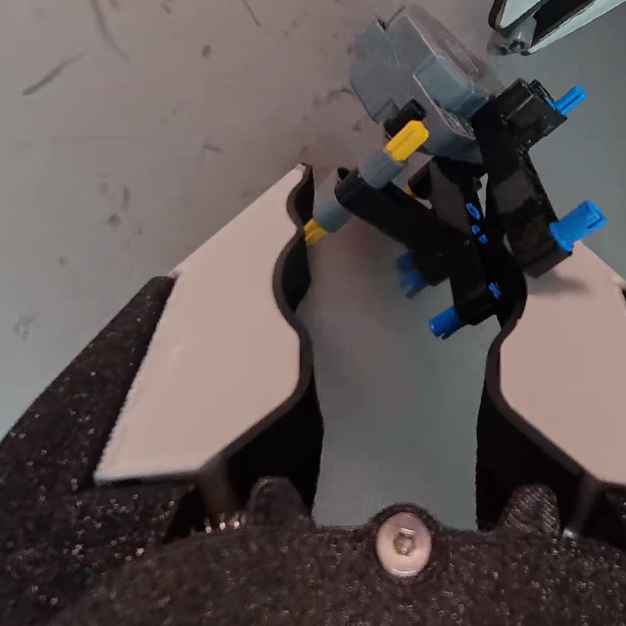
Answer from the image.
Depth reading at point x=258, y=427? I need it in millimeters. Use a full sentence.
Point x=258, y=427 appears at a camera distance of 73 mm.
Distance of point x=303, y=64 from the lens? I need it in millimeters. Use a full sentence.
Along the camera's viewing axis, point x=303, y=64 is 147 mm out.
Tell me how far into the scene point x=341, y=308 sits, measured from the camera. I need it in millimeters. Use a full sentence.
Point x=341, y=308 sits 161 mm from the camera.
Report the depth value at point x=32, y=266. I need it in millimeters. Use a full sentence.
The depth of point x=32, y=266 is 130 mm.
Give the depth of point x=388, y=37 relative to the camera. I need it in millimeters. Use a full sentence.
Looking through the camera, point x=388, y=37 is about 109 mm away.
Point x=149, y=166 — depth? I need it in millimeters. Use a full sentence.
The distance between the lens and point x=149, y=166 is 136 mm.
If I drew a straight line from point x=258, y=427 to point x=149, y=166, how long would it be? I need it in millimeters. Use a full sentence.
The vector from point x=258, y=427 to point x=149, y=166 has a length of 90 mm.
